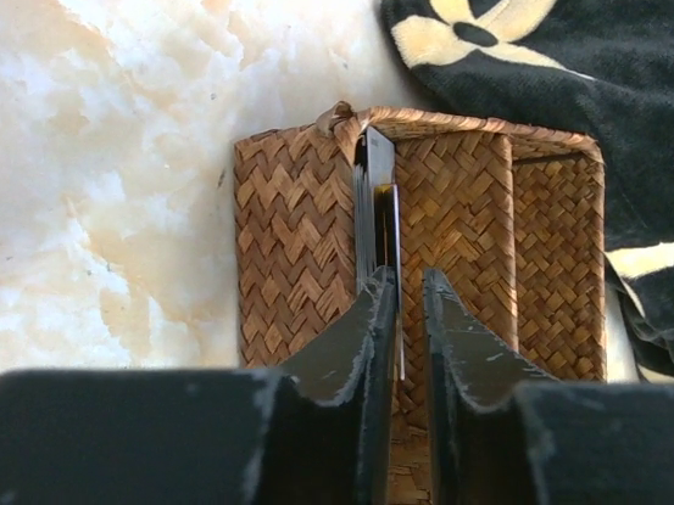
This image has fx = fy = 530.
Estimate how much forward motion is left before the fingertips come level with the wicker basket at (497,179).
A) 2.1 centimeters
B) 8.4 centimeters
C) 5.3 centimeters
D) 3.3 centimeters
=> B) 8.4 centimeters
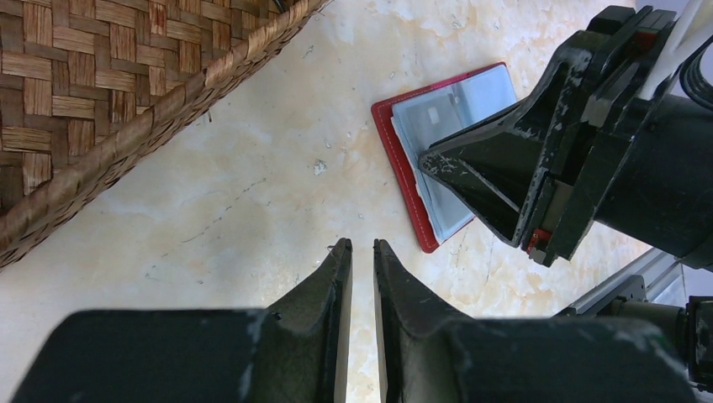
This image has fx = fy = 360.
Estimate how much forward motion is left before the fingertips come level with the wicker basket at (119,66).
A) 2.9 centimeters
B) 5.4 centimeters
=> B) 5.4 centimeters
